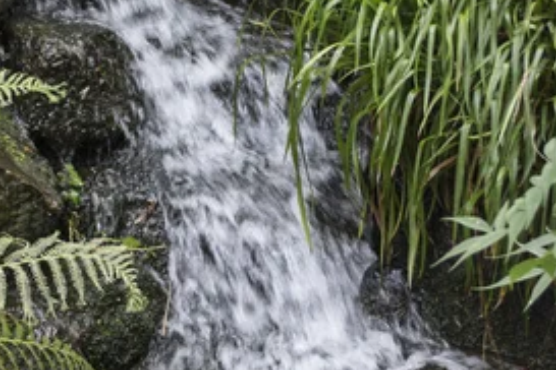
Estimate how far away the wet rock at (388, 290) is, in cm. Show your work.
Endpoints: (388, 266), (388, 323)
Actual size ~ 19.4 cm
Apparent size = 323 - 266 = 57 px
Focal length ~ 1190 px
Distance from the camera = focal length * actual size / apparent size = 1190 * 19.4 / 57 = 405.0 cm
